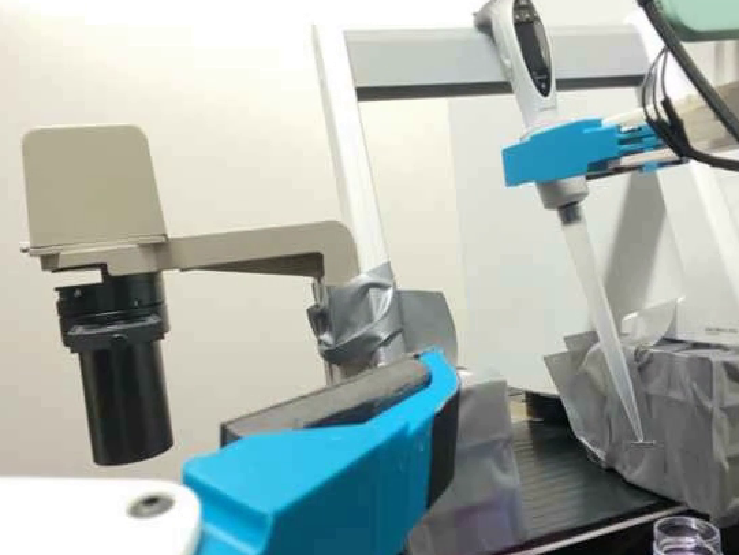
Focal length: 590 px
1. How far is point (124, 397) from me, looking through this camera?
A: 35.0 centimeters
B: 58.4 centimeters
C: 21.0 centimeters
A
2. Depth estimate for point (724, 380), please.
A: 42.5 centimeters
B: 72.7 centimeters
A
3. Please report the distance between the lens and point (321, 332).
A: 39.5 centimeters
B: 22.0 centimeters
A
